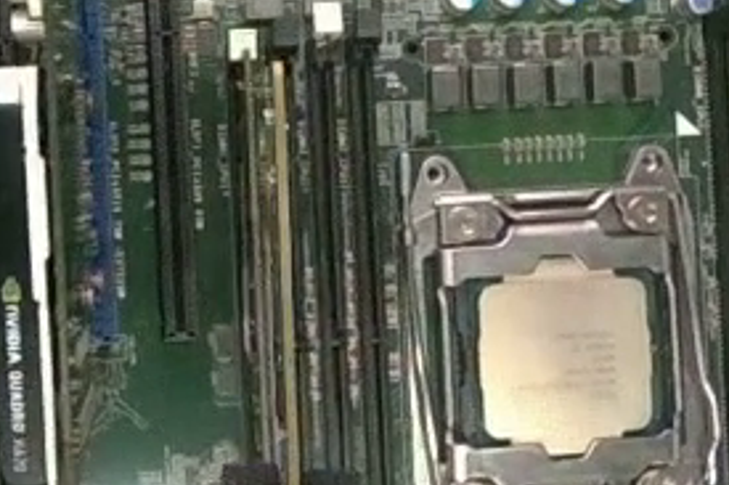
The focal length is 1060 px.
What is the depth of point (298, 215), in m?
0.265
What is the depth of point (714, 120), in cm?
27.0
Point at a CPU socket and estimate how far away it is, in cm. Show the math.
Pixel: (560, 351)
Edges: (410, 359), (703, 338)
Apparent size = sqrt((703 - 410)**2 + (359 - 338)**2) = 294 px
Real size ~ 7.6 cm
Depth = focal length * real size / apparent size = 1060 * 7.6 / 294 = 27.4 cm
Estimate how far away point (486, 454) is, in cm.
26.2
